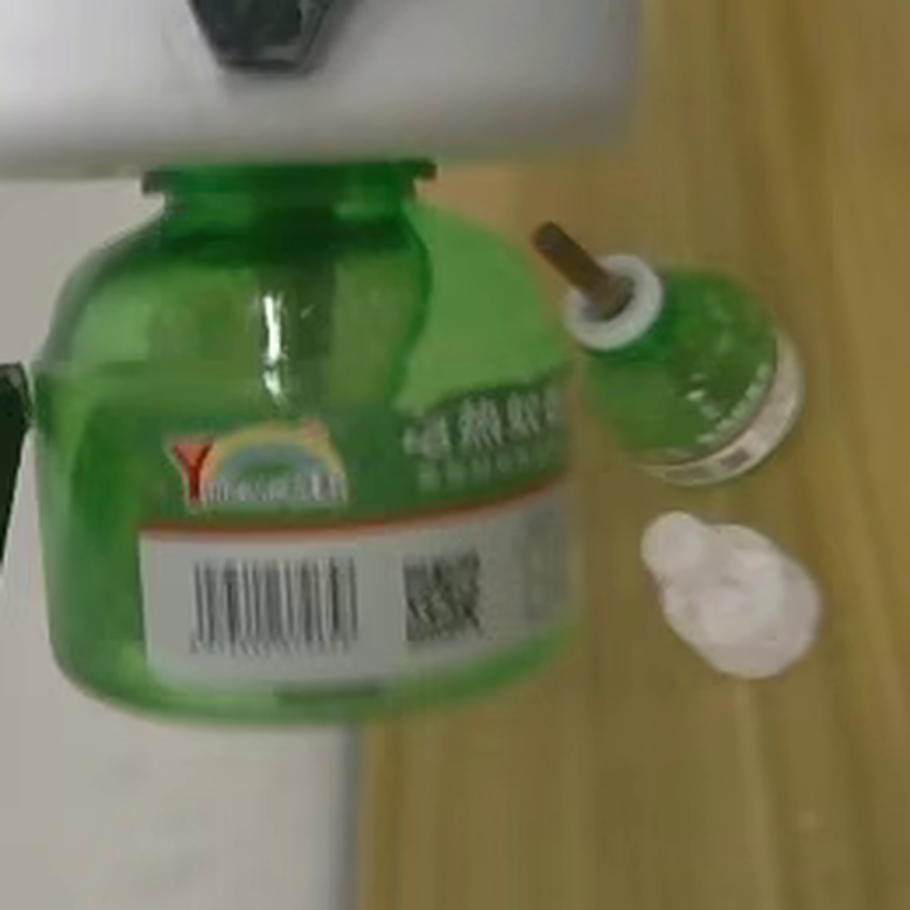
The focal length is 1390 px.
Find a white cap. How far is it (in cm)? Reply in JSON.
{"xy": [729, 596], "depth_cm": 28.2}
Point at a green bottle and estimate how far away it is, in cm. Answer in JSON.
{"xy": [302, 442], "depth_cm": 9.5}
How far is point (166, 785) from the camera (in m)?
0.290
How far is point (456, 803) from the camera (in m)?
0.320
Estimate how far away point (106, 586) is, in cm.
9.8
